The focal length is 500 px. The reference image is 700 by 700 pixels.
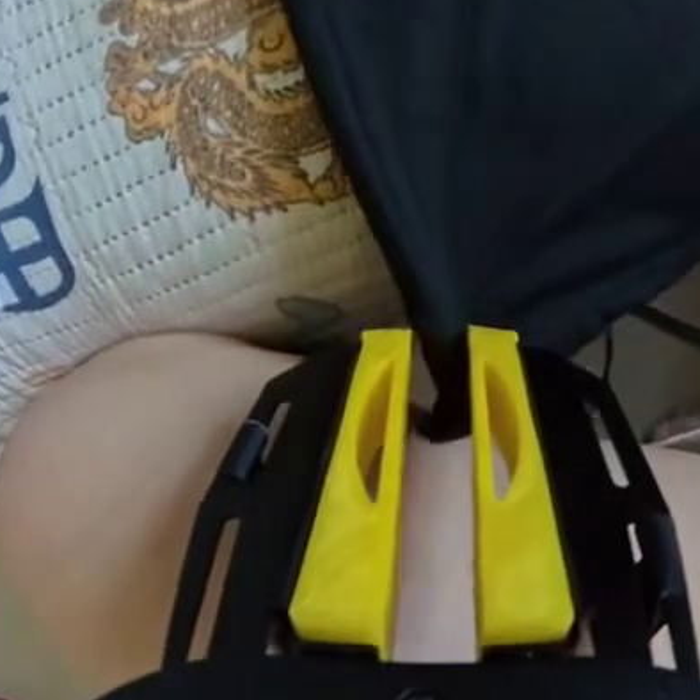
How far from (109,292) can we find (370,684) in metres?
0.193

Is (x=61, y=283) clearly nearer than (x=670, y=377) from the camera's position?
Yes

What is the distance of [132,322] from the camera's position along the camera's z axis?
214mm

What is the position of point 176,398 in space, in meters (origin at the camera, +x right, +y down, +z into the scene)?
(-0.068, 0.019, 0.191)

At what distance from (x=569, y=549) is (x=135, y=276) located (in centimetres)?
19.0

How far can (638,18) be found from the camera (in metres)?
0.157

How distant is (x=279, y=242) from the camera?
200 millimetres

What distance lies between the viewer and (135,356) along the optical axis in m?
0.212

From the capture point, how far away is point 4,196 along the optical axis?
0.572 feet

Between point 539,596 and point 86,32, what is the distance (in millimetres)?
225

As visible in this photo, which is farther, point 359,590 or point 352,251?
point 352,251

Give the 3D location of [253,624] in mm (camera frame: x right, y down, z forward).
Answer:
(-15, 38, 65)

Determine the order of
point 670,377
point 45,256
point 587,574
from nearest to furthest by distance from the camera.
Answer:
1. point 587,574
2. point 45,256
3. point 670,377

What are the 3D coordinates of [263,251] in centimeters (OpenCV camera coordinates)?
(-3.6, -3.9, 20.1)

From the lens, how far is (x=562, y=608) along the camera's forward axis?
0.060 metres

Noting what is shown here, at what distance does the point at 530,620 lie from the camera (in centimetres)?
6.0

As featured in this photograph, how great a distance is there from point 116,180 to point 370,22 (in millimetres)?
113

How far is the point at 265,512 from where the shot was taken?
0.261 feet

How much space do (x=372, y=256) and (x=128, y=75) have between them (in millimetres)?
124

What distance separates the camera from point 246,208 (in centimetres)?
19.1

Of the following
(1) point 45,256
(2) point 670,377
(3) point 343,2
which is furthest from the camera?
(2) point 670,377

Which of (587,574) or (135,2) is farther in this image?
(135,2)

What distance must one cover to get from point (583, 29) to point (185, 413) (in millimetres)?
217
